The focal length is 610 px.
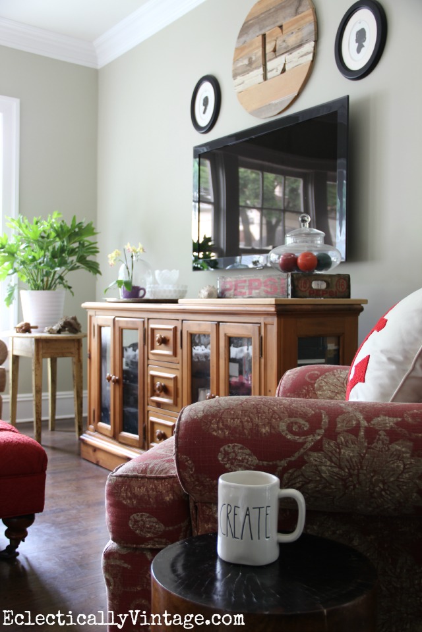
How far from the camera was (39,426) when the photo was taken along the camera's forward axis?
353 cm

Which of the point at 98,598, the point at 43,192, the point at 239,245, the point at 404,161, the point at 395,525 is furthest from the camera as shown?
the point at 43,192

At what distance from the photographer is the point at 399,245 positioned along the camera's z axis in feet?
7.72

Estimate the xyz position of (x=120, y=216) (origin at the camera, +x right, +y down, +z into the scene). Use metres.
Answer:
(-0.64, -0.70, 4.31)

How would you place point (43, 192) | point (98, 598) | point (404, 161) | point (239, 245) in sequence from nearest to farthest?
point (98, 598)
point (404, 161)
point (239, 245)
point (43, 192)

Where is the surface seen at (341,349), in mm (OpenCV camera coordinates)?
(494, 126, 2305)

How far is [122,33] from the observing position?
13.6 ft

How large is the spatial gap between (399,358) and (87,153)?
3861 millimetres

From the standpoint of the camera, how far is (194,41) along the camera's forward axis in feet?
11.6

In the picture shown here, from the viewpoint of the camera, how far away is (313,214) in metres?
2.60

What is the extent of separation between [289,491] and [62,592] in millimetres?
1171

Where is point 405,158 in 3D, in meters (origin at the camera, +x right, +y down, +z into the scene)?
(0.74, -0.60, 2.32)

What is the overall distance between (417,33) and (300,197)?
0.76 metres

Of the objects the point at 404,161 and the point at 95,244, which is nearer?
the point at 404,161

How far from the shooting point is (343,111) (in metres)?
2.43

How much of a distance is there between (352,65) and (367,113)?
0.74 feet

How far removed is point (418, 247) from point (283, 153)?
0.79 metres

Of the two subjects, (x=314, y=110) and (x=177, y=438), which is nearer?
(x=177, y=438)

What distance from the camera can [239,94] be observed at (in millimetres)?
3133

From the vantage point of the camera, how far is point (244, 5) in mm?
3139

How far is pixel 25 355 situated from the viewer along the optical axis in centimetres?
361

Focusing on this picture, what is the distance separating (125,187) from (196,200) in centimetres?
106

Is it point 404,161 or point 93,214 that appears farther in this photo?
point 93,214
